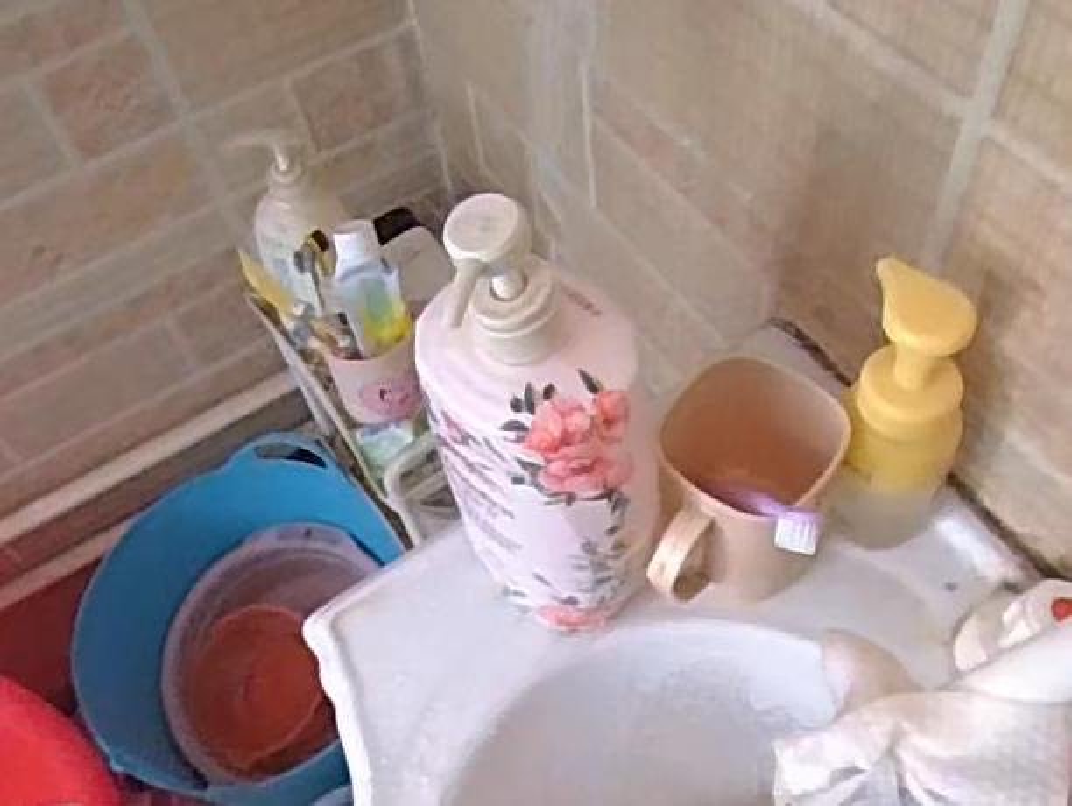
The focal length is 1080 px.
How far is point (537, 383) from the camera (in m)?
0.428
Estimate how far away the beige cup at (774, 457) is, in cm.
52.9
